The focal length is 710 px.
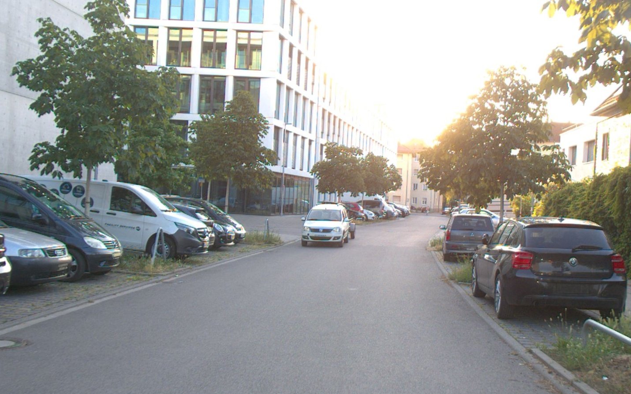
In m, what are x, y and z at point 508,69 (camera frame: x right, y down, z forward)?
(4.44, -2.81, 16.23)

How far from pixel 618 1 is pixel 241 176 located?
2333cm

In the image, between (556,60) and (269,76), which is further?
(269,76)

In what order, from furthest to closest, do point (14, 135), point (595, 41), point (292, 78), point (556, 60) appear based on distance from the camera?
point (292, 78), point (14, 135), point (556, 60), point (595, 41)

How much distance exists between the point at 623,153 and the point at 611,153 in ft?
6.06

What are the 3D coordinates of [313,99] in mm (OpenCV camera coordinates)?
(-156, -8715, 66877)

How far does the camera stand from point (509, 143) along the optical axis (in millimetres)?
15248

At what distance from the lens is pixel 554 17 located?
735 centimetres

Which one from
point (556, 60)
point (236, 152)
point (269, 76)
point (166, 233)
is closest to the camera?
point (556, 60)

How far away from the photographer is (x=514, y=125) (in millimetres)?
15743

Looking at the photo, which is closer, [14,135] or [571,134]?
[14,135]

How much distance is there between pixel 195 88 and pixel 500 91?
140 ft

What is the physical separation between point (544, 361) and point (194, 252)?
1160cm

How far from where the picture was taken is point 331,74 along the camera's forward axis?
241 feet

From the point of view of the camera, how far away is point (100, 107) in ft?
50.4

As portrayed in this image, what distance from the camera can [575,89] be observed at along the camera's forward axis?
693 cm

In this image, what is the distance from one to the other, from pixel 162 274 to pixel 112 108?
3.74 meters

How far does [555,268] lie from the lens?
9.43 metres

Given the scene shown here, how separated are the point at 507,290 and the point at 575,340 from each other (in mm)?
2537

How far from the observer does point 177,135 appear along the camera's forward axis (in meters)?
37.7

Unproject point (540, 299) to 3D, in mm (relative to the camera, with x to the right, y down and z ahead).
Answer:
(3039, 1323, 9498)

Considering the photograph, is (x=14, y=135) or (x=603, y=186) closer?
(x=603, y=186)

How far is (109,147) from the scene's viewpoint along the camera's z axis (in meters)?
14.9
